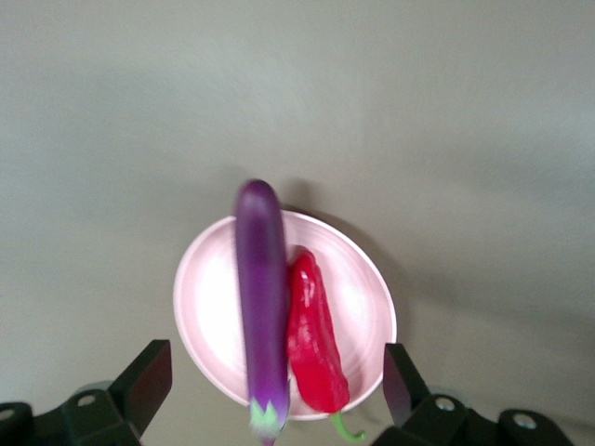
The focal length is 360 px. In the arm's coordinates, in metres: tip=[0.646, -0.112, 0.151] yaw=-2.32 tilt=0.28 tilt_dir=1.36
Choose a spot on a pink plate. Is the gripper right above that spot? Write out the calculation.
Pink plate: at (209, 297)
Going straight down, the gripper lands at: (330, 260)
Error right in the image ~ -0.113 m
Error up in the image ~ -0.043 m
Image right, in the arm's axes = (cos(yaw), sin(yaw)) = (cos(-2.32), sin(-2.32)) = (-0.681, -0.732)
Image up, in the arm's axes = (-sin(yaw), cos(yaw)) = (0.732, -0.681)
Move = error right * image right + error up * image up = -0.113 * (-0.681, -0.732) + (-0.043) * (0.732, -0.681) = (0.045, 0.112) m
Goal = tip + move = (0.646, -0.112) + (0.045, 0.112) = (0.691, 0.000) m
Distance to move = sqrt(0.045**2 + 0.112**2) = 0.121 m
Lined up (within 0.02 m)? 0.121 >= 0.02, so no
